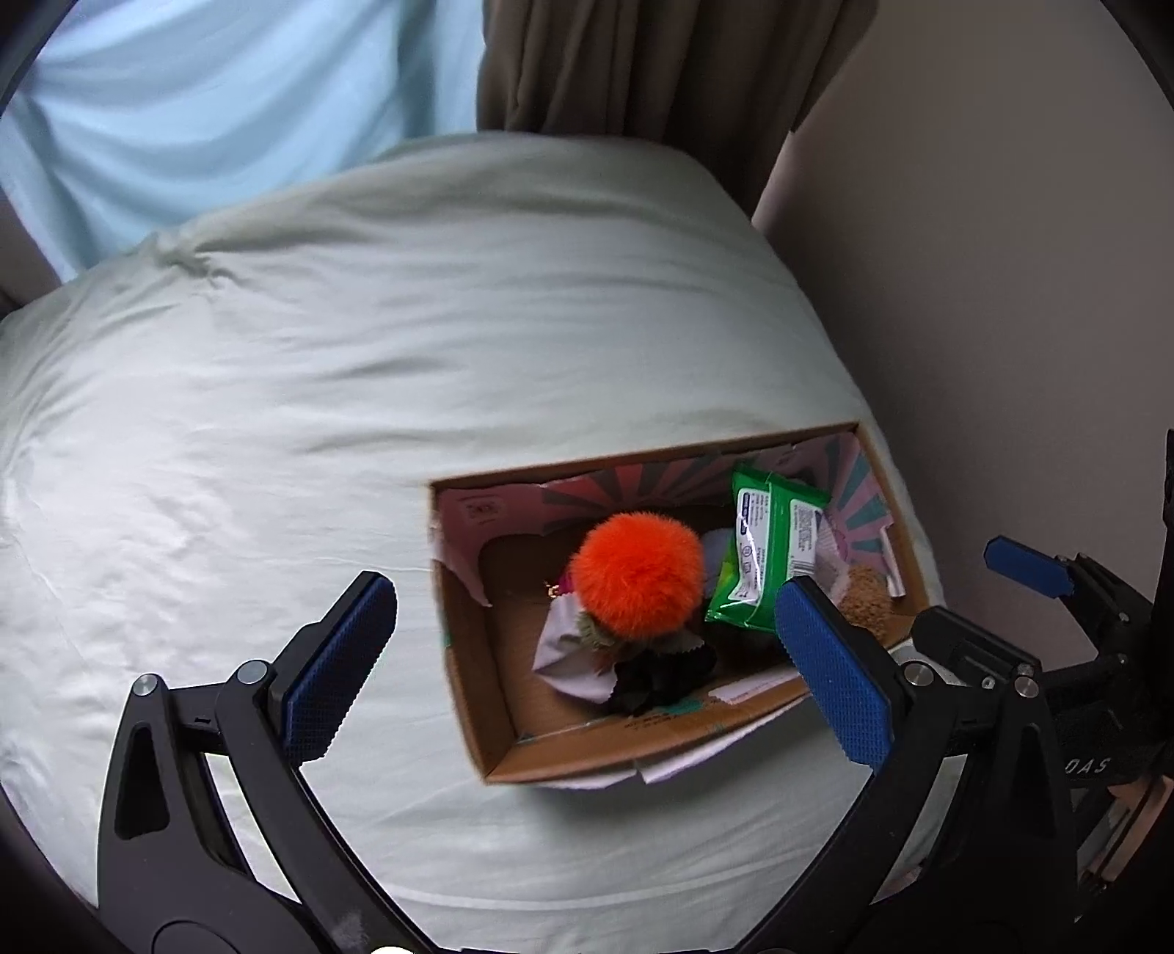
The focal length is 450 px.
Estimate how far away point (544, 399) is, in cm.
35.3
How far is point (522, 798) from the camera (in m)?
0.22
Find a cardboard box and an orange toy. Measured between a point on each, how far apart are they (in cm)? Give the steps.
Cardboard box: at (523, 730), depth ≈ 24.0 cm
Orange toy: at (637, 571), depth ≈ 20.9 cm
Difference in the image plane ≈ 13.1 cm
Depth difference = 24.0 − 20.9 = 3.1 cm
Straight-line distance = √(difference in the image plane² + depth difference²) = √(13.1² + 3.1²) = 13.5 cm
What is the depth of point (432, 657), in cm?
25.6
